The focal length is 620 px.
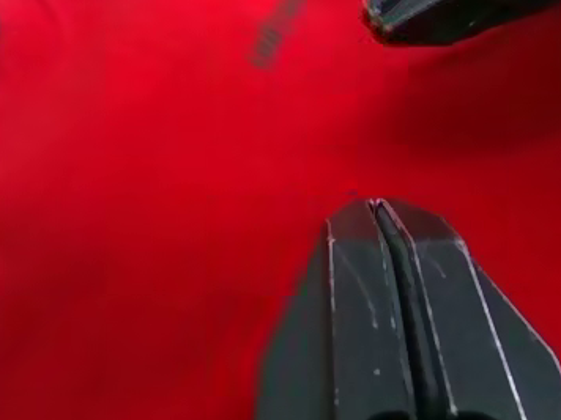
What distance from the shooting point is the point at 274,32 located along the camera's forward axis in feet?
0.62

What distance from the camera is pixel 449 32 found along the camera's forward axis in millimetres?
129

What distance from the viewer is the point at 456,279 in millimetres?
70

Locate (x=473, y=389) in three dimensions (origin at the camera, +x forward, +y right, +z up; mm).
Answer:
(59, 18, -17)

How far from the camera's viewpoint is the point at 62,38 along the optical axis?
0.648 ft

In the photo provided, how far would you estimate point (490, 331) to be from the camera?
6.4 centimetres

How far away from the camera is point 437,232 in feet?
0.26

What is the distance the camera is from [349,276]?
0.229 ft

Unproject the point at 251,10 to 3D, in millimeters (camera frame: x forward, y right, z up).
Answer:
(196, -9, 65)

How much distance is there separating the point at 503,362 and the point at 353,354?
0.01 metres

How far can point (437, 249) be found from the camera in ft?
0.24

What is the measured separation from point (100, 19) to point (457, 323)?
17.3 centimetres

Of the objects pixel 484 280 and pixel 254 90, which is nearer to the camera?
pixel 484 280

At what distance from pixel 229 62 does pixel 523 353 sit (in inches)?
5.53

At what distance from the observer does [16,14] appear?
203mm

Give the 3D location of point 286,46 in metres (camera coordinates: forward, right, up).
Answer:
(0.186, 0.002, 0.050)

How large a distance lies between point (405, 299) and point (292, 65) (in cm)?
12.5

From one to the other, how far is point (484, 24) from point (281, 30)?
76 mm
